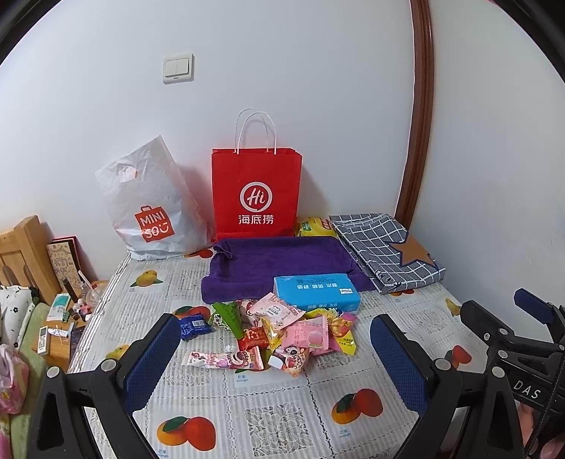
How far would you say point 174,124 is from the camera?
0.55m

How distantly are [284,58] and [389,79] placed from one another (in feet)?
1.19

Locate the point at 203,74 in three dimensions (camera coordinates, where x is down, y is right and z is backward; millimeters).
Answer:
(-435, -211, -500)

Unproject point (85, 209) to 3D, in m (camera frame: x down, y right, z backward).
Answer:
(-0.088, -0.674, -0.572)

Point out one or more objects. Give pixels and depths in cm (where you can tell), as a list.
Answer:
- white plastic bag (151, 211): 50.3 cm
- blue tissue pack (315, 293): 40.0 cm
- cluttered bedside stand (67, 320)
- grey checked cloth bag (386, 250): 63.8 cm
- purple towel (276, 263): 58.7 cm
- red paper bag (256, 194): 59.3 cm

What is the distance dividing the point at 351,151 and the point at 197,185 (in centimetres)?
49.6

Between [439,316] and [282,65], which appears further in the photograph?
[282,65]

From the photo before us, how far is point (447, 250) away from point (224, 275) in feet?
2.29

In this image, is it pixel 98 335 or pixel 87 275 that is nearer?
pixel 98 335

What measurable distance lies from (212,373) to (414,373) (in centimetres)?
31.6

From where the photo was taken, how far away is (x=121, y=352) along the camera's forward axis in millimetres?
283

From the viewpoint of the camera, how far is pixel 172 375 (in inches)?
10.54

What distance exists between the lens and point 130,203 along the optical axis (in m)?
0.48

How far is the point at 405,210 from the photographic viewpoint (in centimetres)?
80.7

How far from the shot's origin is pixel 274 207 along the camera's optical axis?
616mm

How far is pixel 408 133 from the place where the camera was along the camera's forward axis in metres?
0.71

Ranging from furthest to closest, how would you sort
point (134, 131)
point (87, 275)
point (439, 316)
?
point (87, 275)
point (134, 131)
point (439, 316)

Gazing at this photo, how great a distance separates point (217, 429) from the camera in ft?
0.67
